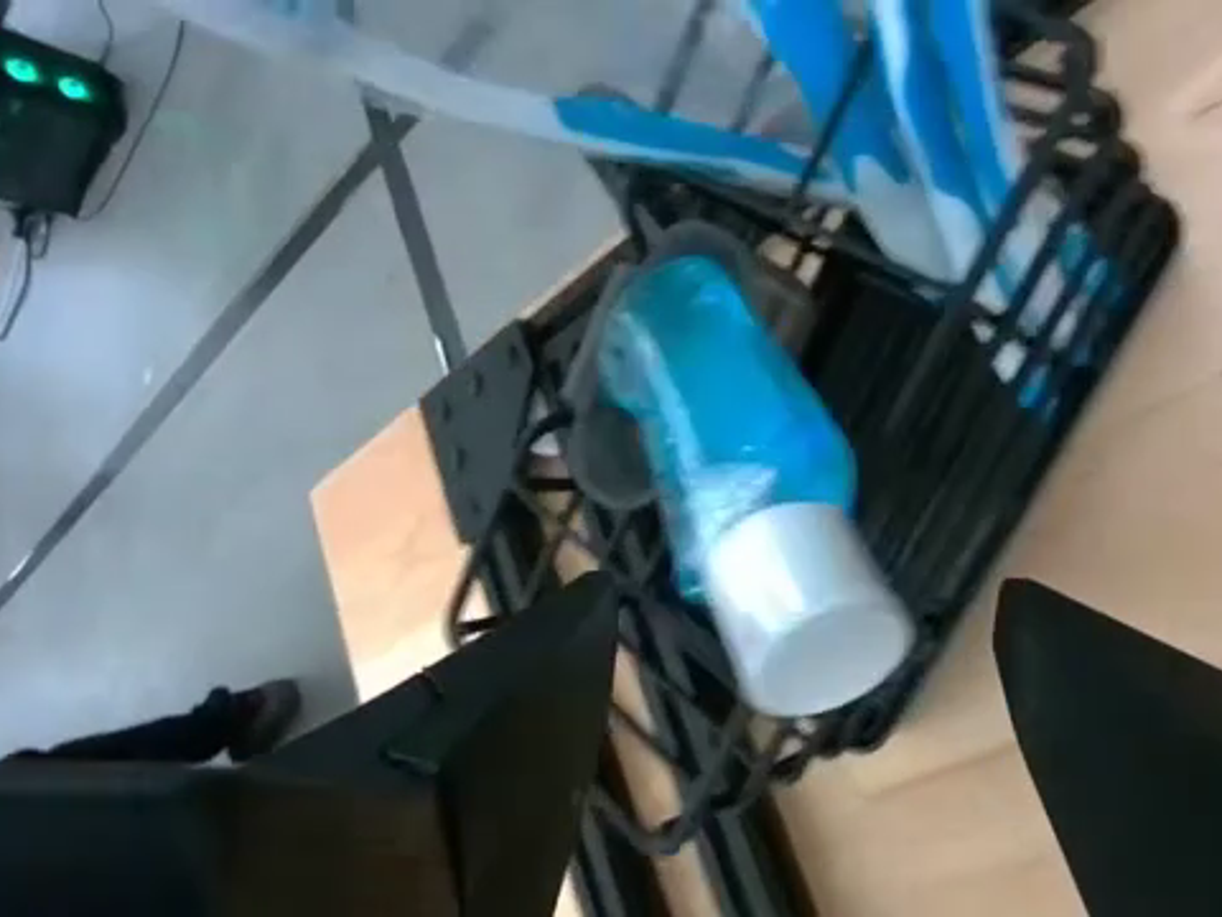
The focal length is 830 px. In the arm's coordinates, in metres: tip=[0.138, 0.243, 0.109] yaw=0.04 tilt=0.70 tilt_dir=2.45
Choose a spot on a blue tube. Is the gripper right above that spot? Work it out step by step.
Blue tube: at (721, 485)
Spot straight below the gripper: (804, 610)
Gap right in the image ≈ -0.016 m
Gap up in the image ≈ 0.018 m
Image right, in the arm's axes = (cos(yaw), sin(yaw)) = (cos(0.04), sin(0.04)) = (0.999, 0.040)
Image up, in the arm's axes = (-sin(yaw), cos(yaw)) = (-0.040, 0.999)
Move = gap right * image right + gap up * image up = -0.016 * (0.999, 0.040) + 0.018 * (-0.040, 0.999) = (-0.017, 0.017) m
Goal = tip + move = (0.138, 0.243) + (-0.017, 0.017) = (0.121, 0.260) m
Distance to move = sqrt((-0.017)^2 + 0.017^2) = 0.024 m
Lined up (within 0.02 m)? 0.024 >= 0.02, so no
